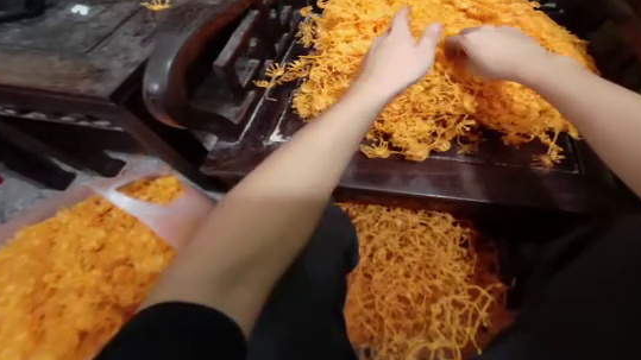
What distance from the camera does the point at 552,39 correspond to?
18.71 inches

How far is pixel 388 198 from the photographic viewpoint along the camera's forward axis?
674 mm

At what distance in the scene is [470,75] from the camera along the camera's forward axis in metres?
0.440

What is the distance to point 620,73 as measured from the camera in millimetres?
499

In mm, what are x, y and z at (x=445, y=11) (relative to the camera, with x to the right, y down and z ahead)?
(181, -311, 459)

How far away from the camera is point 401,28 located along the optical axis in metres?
0.355

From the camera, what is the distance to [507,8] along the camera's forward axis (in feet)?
1.559

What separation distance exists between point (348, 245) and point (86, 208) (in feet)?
1.461

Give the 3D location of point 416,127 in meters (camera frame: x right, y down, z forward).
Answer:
(0.132, -0.088, 0.493)

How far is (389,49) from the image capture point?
33.9 cm

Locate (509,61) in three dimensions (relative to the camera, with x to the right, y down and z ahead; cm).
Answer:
(19.8, -15.4, 34.2)

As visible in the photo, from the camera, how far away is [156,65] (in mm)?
359

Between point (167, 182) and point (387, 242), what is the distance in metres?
0.359

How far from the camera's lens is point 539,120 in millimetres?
469
